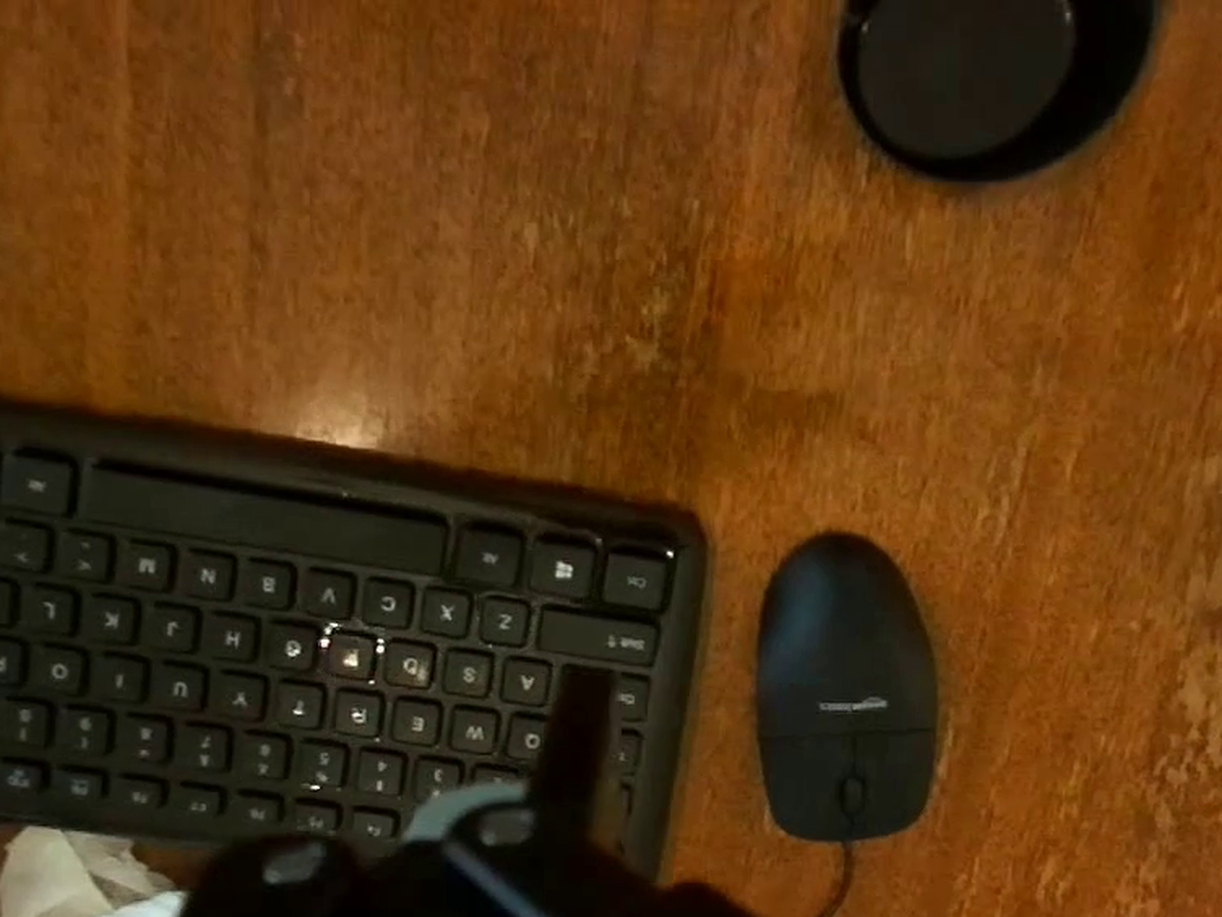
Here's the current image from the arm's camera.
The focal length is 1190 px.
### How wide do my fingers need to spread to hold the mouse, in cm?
6.1cm.

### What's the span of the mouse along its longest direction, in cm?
10.9cm.

